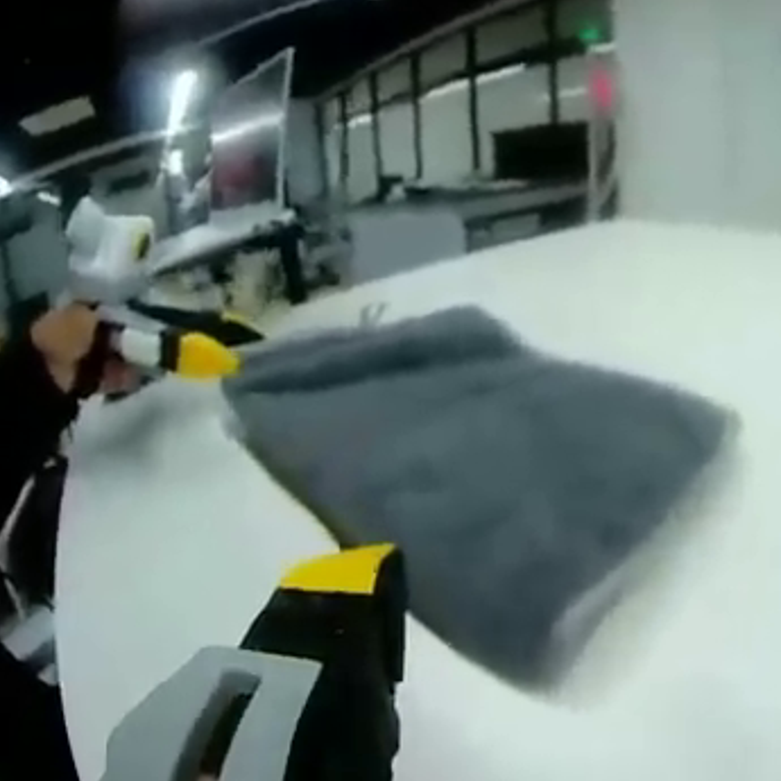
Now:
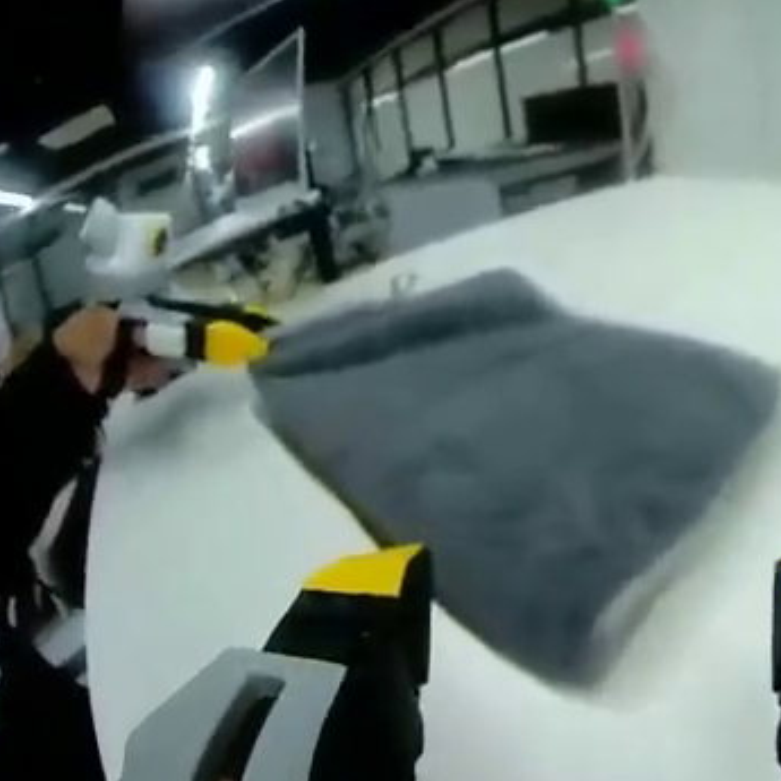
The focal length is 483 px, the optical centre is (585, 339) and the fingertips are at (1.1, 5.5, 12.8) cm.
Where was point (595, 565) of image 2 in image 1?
[552, 579]
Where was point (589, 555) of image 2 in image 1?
[547, 570]
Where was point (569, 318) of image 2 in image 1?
[532, 355]
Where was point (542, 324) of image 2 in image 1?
[506, 360]
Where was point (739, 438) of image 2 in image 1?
[684, 470]
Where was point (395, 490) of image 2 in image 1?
[364, 505]
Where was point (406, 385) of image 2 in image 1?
[376, 411]
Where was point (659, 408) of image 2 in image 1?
[613, 442]
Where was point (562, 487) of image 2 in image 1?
[523, 509]
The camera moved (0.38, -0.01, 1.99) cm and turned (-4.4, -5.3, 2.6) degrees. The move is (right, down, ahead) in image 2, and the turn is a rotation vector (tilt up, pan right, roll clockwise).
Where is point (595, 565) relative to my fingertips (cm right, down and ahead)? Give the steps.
Same point in image 1: (552, 579)
Lens distortion: too large to triangulate
Depth by eye ~ 14.5 cm
Right of the camera ~ 0.3 cm
Down from the camera ~ 7.4 cm
From the fingertips = (right, down, depth) - fingertips = (0.3, 7.4, 14.5) - (1.1, 5.5, 12.8) = (-0.8, 1.9, 1.7) cm
Would closing now pinch that exact spot? no
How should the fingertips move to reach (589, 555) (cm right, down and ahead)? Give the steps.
Same point in image 1: (547, 570)
Lens distortion: too large to triangulate
Depth by eye ~ 14.9 cm
Right of the camera ~ 0.2 cm
Down from the camera ~ 7.2 cm
From the fingertips = (right, down, depth) - fingertips = (0.2, 7.2, 14.9) - (1.1, 5.5, 12.8) = (-0.9, 1.7, 2.1) cm
Would closing now pinch that exact spot? no
